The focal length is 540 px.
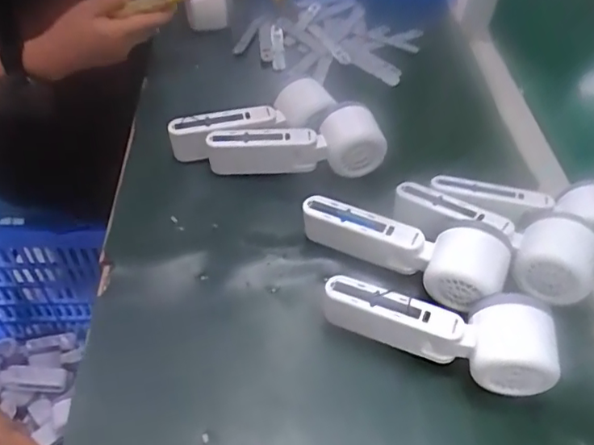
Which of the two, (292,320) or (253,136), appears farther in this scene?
(253,136)

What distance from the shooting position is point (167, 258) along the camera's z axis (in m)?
0.46

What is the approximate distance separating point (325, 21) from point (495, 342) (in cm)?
48.1

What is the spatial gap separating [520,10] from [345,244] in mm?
511

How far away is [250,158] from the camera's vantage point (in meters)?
0.50

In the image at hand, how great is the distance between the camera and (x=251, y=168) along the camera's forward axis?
505 millimetres

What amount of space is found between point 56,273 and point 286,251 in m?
0.59

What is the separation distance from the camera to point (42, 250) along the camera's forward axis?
856 millimetres

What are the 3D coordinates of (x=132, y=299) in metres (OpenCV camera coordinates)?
(-0.123, 0.058, 0.405)

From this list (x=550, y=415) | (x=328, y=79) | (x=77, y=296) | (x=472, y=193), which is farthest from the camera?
(x=77, y=296)

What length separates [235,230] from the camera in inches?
18.92

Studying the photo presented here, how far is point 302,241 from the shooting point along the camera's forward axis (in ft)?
1.56

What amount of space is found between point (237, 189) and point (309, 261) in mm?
105

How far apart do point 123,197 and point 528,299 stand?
347 millimetres

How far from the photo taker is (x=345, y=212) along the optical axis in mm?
442

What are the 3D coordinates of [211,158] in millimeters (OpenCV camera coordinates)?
(-81, -60, 509)

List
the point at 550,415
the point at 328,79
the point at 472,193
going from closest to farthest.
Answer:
the point at 550,415
the point at 472,193
the point at 328,79

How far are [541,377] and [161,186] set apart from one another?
0.35 meters

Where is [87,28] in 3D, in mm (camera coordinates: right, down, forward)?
(-198, -184, 515)

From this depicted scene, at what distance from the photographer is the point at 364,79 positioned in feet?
2.06

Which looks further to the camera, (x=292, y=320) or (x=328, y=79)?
(x=328, y=79)

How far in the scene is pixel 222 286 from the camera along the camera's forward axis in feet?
1.43

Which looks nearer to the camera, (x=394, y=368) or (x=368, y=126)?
(x=394, y=368)
